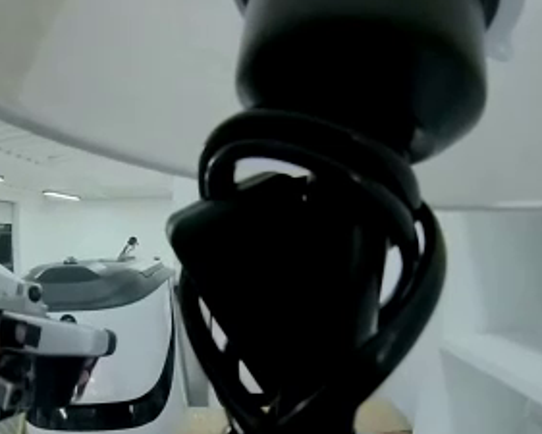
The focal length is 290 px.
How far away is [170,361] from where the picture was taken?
0.929m

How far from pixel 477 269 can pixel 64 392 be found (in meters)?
0.506

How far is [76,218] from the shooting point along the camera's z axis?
16.752 ft

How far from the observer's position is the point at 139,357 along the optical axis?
0.808 m

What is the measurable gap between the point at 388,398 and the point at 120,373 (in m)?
0.838

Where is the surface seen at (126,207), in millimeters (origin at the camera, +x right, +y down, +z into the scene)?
(-2624, -247, 5284)

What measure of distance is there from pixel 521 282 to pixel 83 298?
1.034 m

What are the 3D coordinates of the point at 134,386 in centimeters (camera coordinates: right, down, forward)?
(-44.0, 48.9, 77.0)

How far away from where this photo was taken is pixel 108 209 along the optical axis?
5241mm

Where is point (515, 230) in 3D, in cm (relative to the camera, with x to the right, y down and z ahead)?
(35.4, 0.1, 34.0)

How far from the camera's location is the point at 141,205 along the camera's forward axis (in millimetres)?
5312

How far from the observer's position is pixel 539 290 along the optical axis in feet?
1.111

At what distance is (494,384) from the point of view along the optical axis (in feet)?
1.041

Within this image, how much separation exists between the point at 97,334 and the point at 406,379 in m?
0.818

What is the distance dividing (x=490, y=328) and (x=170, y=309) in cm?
102.5

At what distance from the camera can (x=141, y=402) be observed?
0.771 meters

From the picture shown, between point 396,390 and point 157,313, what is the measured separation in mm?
815

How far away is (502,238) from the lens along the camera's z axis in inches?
13.26
